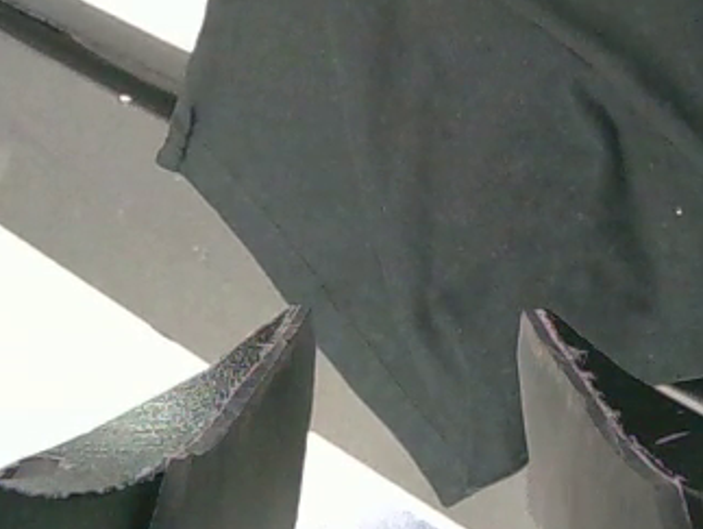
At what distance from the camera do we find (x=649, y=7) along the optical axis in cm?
22.9

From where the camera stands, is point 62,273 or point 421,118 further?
point 62,273

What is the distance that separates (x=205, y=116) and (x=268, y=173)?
0.124 ft

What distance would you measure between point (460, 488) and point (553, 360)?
0.276 m

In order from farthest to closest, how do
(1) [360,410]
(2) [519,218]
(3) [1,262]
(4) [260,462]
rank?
(3) [1,262] → (1) [360,410] → (2) [519,218] → (4) [260,462]

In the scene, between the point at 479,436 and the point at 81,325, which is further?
the point at 81,325

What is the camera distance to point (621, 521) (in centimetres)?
8.0

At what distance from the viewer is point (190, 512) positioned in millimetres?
76

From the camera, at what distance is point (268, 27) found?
0.314 meters

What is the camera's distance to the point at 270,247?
37.3cm

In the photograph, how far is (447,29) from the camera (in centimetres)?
27.2

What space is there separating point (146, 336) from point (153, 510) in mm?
405

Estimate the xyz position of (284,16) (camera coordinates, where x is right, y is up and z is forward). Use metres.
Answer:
(-0.027, 0.092, 0.307)

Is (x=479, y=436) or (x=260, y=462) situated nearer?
(x=260, y=462)

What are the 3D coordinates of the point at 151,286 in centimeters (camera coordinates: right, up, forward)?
(-10.4, -1.1, 43.8)

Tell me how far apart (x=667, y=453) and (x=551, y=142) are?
207 millimetres

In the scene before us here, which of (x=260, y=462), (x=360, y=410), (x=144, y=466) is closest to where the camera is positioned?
(x=144, y=466)

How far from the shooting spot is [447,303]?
326 mm

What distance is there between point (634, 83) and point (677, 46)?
0.72 inches

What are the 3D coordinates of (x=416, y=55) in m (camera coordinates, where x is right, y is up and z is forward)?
(0.021, 0.072, 0.284)

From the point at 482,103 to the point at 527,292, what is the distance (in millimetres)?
72

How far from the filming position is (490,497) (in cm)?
36.7

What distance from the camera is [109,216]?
42.8 centimetres
